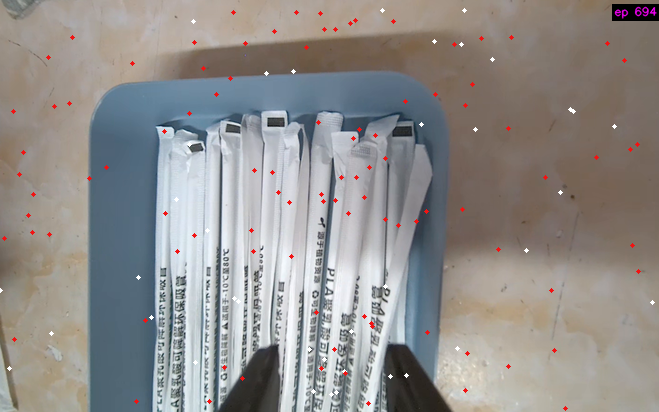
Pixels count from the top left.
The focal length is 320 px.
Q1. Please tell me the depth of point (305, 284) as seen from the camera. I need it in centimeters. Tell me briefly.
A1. Maybe 18.0 cm.

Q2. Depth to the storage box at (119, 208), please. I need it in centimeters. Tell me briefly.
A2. The depth is 19.3 cm.

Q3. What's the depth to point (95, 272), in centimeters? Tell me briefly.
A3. Maybe 18.4 cm.

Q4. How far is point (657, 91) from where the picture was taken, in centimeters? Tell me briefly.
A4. 14.2 cm.

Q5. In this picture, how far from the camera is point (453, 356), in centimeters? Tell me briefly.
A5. It's about 16.9 cm away.

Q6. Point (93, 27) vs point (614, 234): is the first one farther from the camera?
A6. Yes.

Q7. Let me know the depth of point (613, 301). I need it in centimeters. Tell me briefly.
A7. 15.0 cm, roughly.

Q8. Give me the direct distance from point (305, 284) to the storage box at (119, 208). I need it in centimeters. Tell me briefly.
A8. About 12.4 cm, straight-line.

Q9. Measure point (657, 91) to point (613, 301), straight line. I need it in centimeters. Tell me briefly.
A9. roughly 9.2 cm

